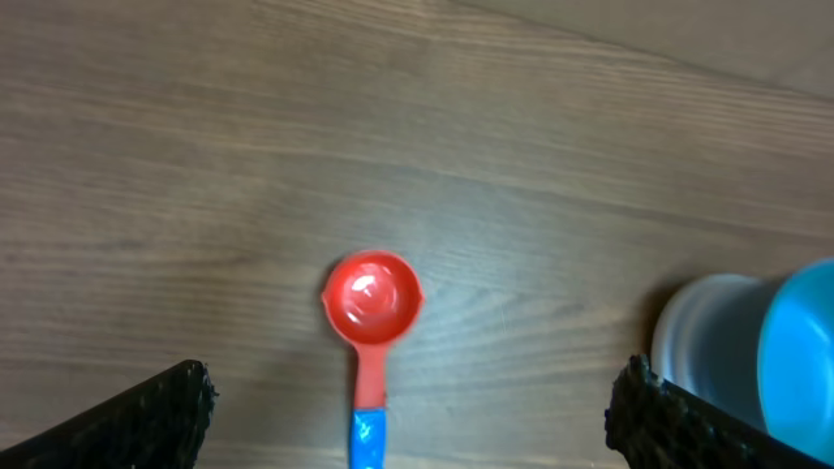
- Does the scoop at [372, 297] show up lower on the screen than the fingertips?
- No.
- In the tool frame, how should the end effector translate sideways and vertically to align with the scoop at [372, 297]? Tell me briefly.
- Shift 32 mm to the left and 97 mm down.
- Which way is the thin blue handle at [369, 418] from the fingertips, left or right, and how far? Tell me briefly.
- Maybe 32 mm to the left.
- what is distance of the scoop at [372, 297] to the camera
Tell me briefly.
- Roughly 295 mm.
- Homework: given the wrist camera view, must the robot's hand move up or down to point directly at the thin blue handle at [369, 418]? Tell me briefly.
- The answer is down.
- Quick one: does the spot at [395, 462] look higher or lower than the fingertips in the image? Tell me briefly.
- In the image, the spot at [395, 462] appears lower than the fingertips.
